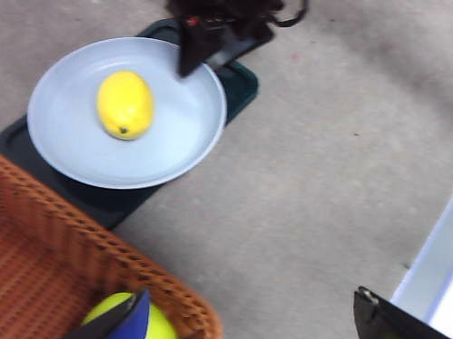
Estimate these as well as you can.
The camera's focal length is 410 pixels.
Q1. camera fixed. does the black tray at (107, 206) move left or right to get centred horizontally?
(A) right (B) left
A1. A

Q2. For lining up with the lemon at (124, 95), which lateral direction is correct for the gripper?
(A) left (B) right
A2. A

Q3. Which lateral direction in the image, right or left, should the light-blue plate at (69, 136) be shifted to align with the gripper?
(A) left (B) right
A3. B

Q4. Would the fingertips overshoot the level of the black tray at (107, 206) were the gripper moved 0.1 m forward along its axis?
(A) No (B) Yes
A4. A

